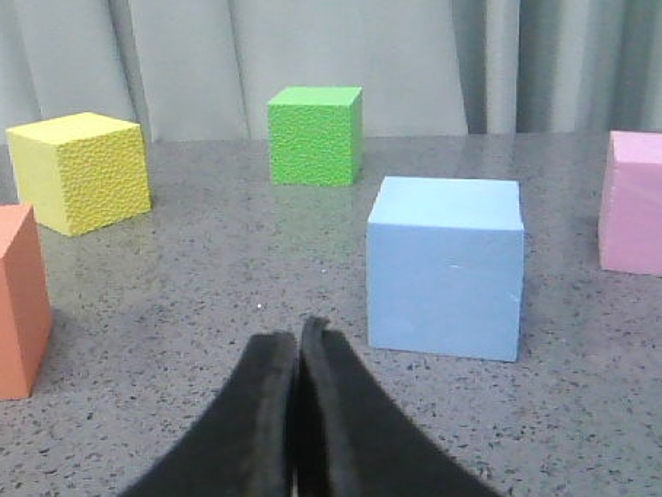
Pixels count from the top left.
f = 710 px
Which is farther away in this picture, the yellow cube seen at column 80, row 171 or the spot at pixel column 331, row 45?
the spot at pixel column 331, row 45

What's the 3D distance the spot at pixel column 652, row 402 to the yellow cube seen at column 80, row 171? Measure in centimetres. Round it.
approx. 33 cm

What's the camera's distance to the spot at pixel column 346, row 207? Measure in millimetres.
approx. 476 mm

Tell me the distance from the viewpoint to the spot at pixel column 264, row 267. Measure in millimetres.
approx. 393 mm

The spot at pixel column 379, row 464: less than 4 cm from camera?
no

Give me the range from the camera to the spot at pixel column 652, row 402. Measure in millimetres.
approx. 279 mm

